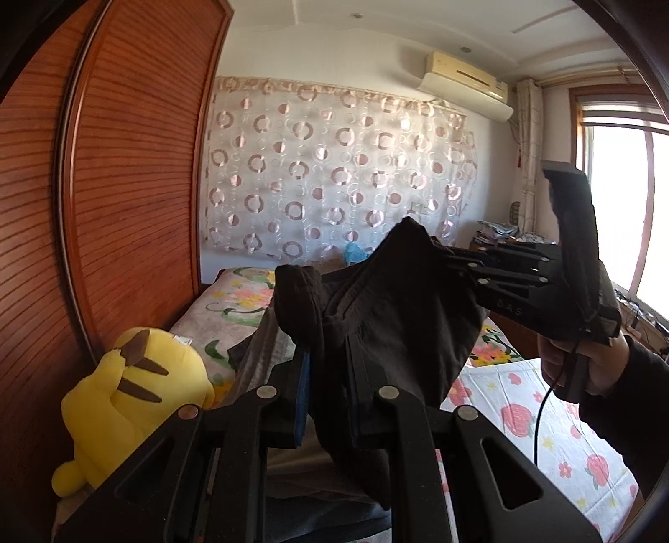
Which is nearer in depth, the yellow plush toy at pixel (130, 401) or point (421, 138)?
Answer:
the yellow plush toy at pixel (130, 401)
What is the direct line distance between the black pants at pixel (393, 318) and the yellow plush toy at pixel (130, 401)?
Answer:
41.3 cm
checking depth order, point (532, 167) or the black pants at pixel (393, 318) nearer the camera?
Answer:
the black pants at pixel (393, 318)
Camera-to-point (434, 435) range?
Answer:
6.3 cm
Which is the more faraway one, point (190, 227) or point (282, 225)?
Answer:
point (282, 225)
